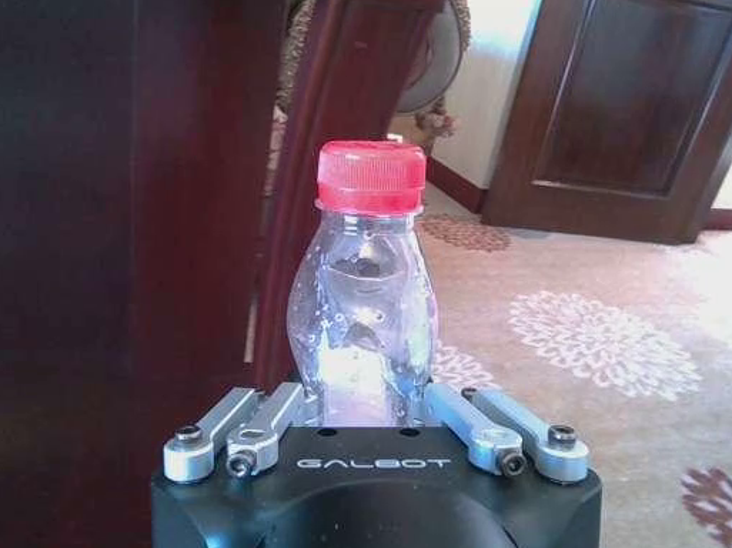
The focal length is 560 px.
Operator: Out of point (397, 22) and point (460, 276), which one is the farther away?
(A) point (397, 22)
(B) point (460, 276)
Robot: (B) point (460, 276)
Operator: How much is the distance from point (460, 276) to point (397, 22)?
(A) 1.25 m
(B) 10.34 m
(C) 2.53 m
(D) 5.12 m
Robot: (A) 1.25 m
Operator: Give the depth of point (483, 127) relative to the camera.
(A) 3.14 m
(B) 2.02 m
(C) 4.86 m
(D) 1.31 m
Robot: (B) 2.02 m
